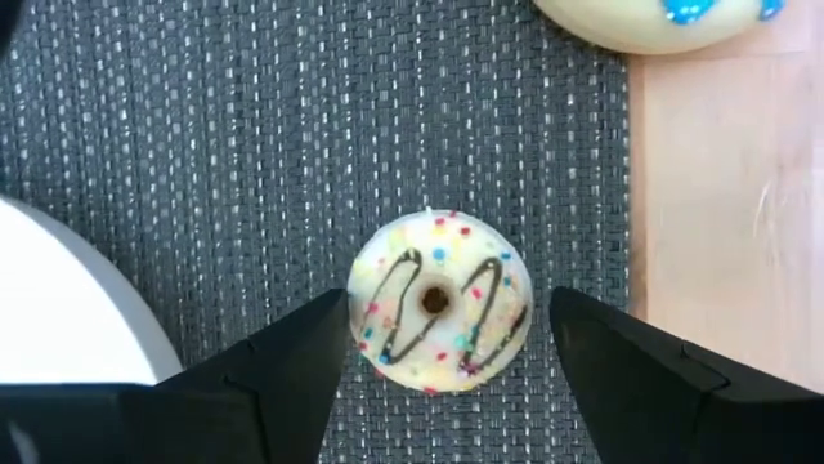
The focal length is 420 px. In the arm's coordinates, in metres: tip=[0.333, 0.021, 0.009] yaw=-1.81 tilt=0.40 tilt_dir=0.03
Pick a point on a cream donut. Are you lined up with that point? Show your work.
Cream donut: at (438, 299)
Going straight down, the gripper lands at: (453, 309)
Offset right in the picture ≈ -0.004 m
Offset up in the picture ≈ 0.003 m
Picture right, in the arm's axes = (cos(yaw), sin(yaw)) = (cos(-1.81), sin(-1.81)) = (-0.237, -0.972)
Picture up, in the arm's axes = (-sin(yaw), cos(yaw)) = (0.972, -0.237)
Move = offset right · picture right + offset up · picture up = -0.004 · (-0.237, -0.972) + 0.003 · (0.972, -0.237) = (0.004, 0.003) m
New position = tip + move = (0.333, 0.021) + (0.004, 0.003) = (0.337, 0.024) m
Distance to move = √(0.004² + 0.003²) = 0.005 m
Lined up (within 0.02 m)? 0.005 < 0.02, so yes
